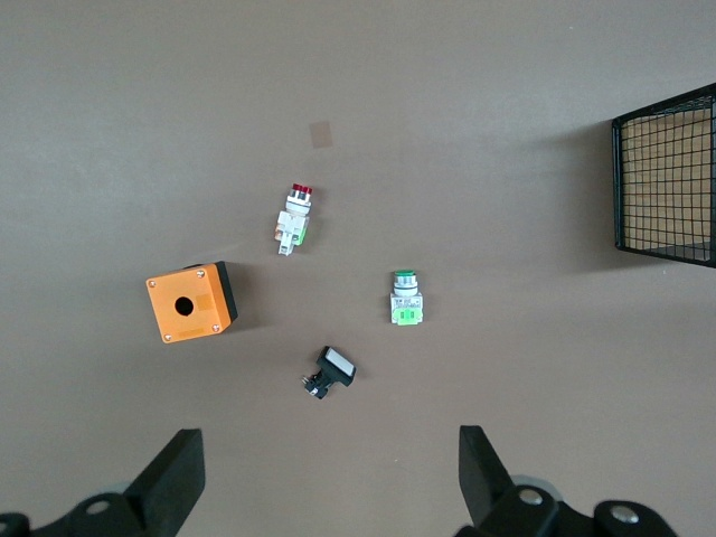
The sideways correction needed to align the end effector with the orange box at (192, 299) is 7.0in to the left.
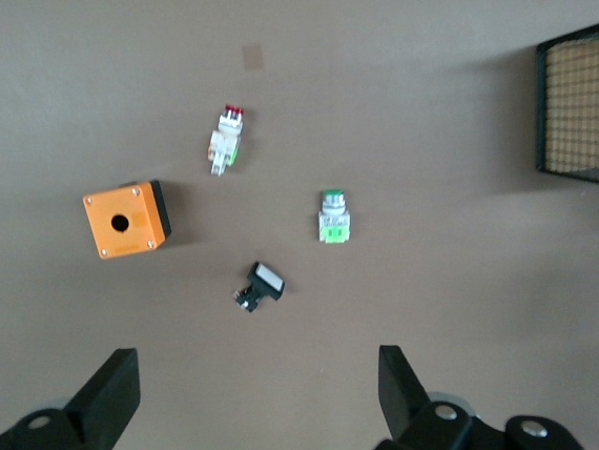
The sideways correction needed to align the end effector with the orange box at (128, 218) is 6.9in to the left.
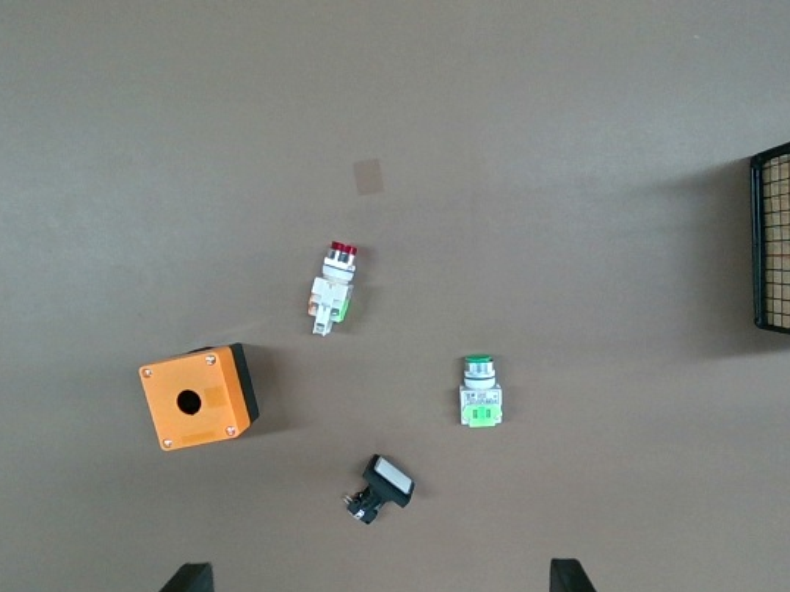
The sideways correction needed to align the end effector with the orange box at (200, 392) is 7.0in to the left.
